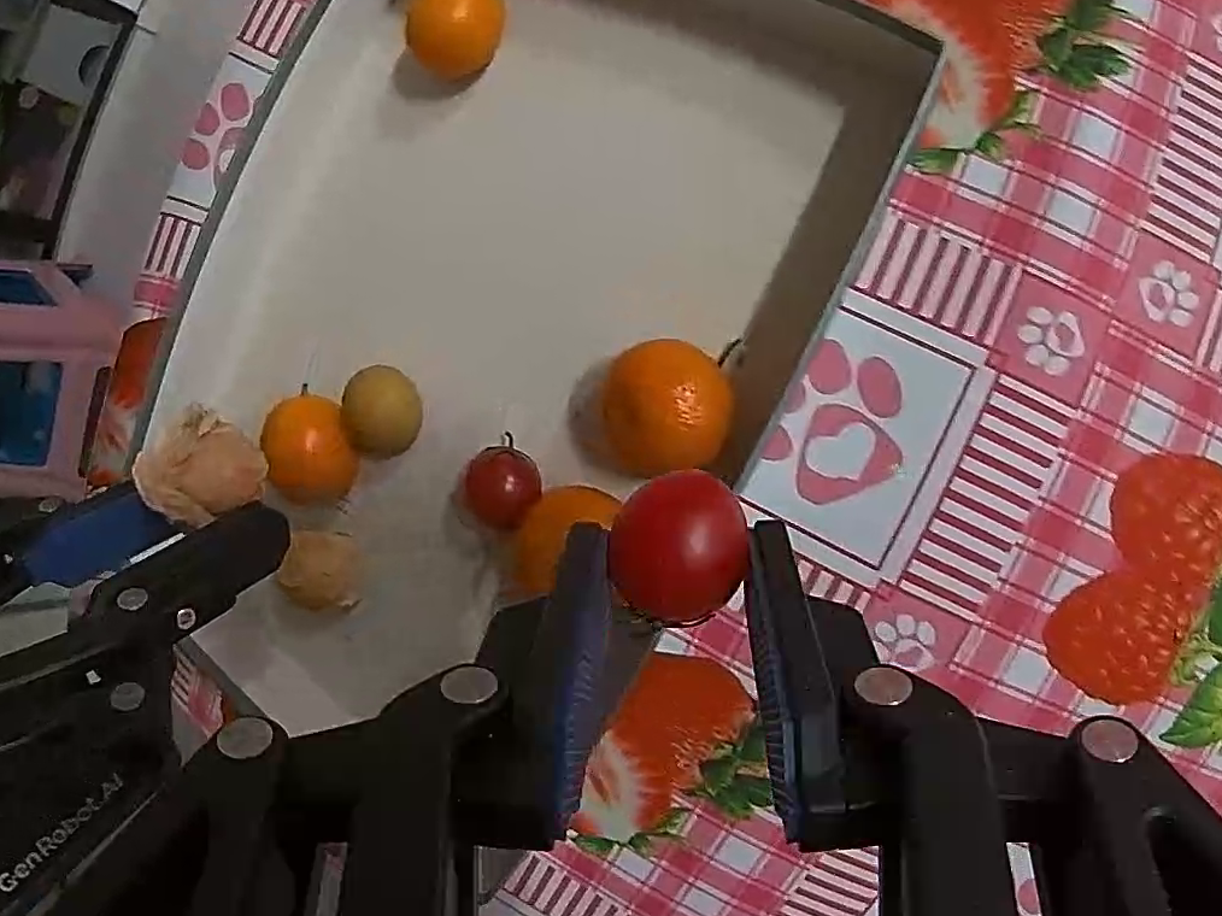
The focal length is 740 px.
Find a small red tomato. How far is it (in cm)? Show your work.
Position in the image: (680, 542)
Edge pixels: (678, 471), (678, 622)
Apparent span = 622 - 471 = 151 px
True span: about 2.4 cm
Distance = focal length * true span / apparent span = 740 * 2.4 / 151 = 11.8 cm
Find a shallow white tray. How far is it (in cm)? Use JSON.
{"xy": [680, 146], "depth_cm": 21.7}
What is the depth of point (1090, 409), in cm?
18.1
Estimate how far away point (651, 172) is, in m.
0.218
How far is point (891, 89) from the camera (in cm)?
19.7
